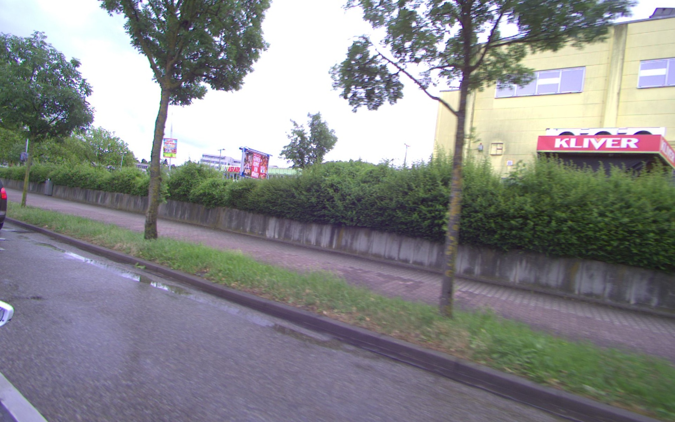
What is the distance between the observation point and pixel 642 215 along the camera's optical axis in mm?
7943

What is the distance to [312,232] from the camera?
43.6 ft

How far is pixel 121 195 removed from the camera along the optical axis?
20.7 m

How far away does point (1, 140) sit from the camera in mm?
52935

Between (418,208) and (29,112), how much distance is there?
15.6 metres

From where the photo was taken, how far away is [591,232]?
8.34 m

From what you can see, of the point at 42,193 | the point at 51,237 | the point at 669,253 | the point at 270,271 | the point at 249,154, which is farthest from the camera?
the point at 249,154

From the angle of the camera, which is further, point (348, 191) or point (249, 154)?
point (249, 154)

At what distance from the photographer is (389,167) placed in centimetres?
1236

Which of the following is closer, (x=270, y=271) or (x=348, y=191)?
(x=270, y=271)

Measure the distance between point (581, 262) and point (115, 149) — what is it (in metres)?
78.1

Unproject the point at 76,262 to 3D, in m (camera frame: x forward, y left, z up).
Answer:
(7.17, 5.43, -0.83)

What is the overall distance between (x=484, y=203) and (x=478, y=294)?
291 cm

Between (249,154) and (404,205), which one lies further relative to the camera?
(249,154)

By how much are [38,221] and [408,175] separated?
12056mm

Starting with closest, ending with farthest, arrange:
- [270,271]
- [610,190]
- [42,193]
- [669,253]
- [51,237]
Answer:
[270,271] → [669,253] → [610,190] → [51,237] → [42,193]

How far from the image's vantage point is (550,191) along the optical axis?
9.33 meters

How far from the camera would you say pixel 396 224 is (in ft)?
36.9

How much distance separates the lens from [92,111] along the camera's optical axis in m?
14.8

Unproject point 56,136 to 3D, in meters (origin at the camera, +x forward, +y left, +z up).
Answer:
(14.08, 11.48, 3.26)

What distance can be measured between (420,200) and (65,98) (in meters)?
13.8

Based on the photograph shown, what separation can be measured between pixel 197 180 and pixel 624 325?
54.2 ft

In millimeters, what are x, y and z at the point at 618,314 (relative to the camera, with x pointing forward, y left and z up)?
(7329, -5915, -1917)
